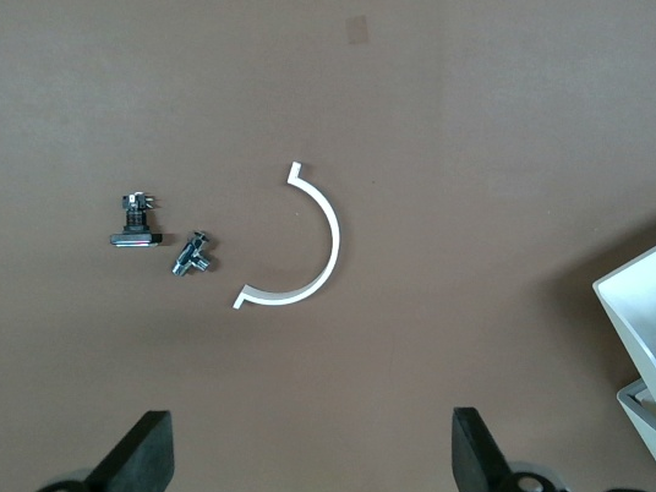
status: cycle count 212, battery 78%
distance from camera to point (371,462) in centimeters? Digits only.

64.6

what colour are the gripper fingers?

the gripper fingers are black.

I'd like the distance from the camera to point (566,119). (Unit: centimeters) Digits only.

54.4

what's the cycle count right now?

the cycle count is 212.

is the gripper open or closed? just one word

open

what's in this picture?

a white curved strip and two small metal fittings sit on a plain brownish surface, with dark gripper fingers at the bottom and white bin-like objects at the right edge.

